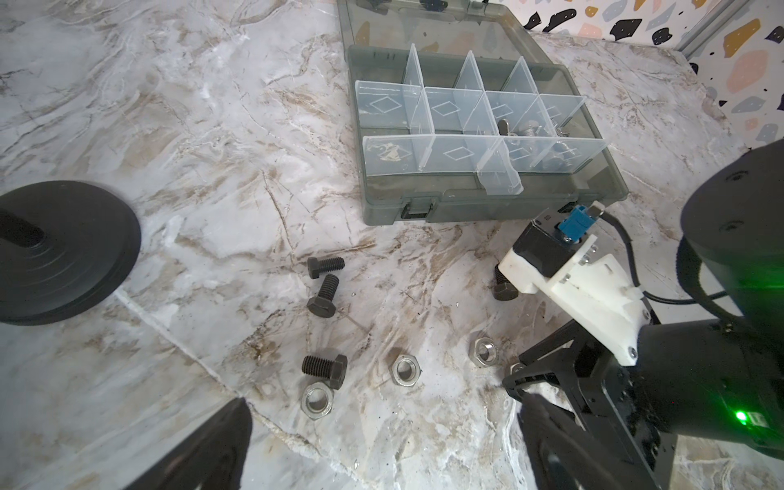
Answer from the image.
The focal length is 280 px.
In this image, the farther of the black screw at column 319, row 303 and the black round-based stand at column 69, row 230 from the gripper's fingertips is the black round-based stand.
To line the matte black bolt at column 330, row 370 up with the gripper, the robot's other arm would have to move it in this image to the right.
Vertical direction in the photo, the matte black bolt to the black round-based stand at column 69, row 230: up.
